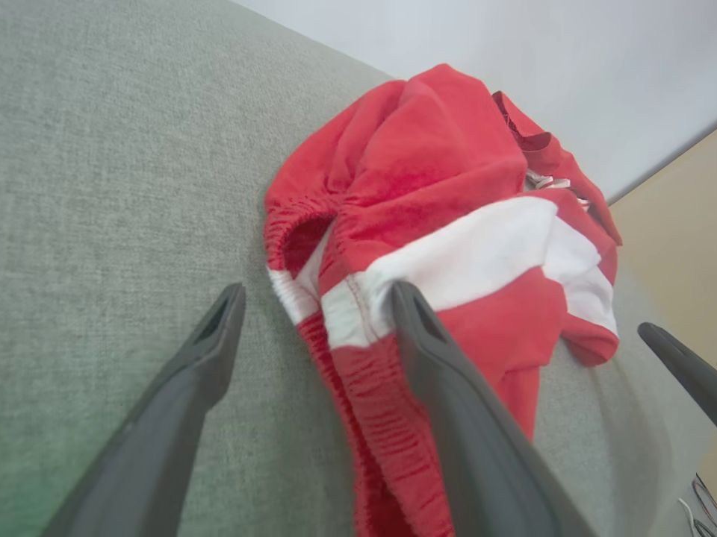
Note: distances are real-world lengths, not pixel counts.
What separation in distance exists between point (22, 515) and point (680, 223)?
5.071ft

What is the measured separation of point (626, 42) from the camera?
2.482ft

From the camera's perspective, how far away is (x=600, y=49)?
0.748 metres

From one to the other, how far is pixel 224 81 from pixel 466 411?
196mm

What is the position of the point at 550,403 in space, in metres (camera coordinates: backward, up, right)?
(-0.207, -0.074, 0.105)

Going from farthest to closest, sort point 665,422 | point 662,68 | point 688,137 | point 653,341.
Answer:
point 688,137 → point 662,68 → point 665,422 → point 653,341

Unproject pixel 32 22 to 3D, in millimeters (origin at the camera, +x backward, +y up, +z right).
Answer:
(-133, 104, -135)

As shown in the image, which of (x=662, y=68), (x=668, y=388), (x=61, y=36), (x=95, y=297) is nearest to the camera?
(x=95, y=297)

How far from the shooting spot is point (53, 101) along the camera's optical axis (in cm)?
11.7

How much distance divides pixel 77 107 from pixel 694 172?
61.06 inches

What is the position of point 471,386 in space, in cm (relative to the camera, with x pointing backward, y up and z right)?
(-7.2, -2.3, 2.2)

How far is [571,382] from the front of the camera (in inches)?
9.17

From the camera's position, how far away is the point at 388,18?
0.542 meters

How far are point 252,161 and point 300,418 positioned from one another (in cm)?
11.4

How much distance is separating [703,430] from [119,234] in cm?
50.1

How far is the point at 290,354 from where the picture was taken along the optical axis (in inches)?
4.87

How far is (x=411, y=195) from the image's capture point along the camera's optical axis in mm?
134

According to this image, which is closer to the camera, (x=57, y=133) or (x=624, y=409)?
(x=57, y=133)

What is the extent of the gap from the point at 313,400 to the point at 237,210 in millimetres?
79

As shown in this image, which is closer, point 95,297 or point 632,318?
point 95,297

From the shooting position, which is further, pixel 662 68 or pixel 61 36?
pixel 662 68

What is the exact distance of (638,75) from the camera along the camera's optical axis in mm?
852

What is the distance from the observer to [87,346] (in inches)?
3.40
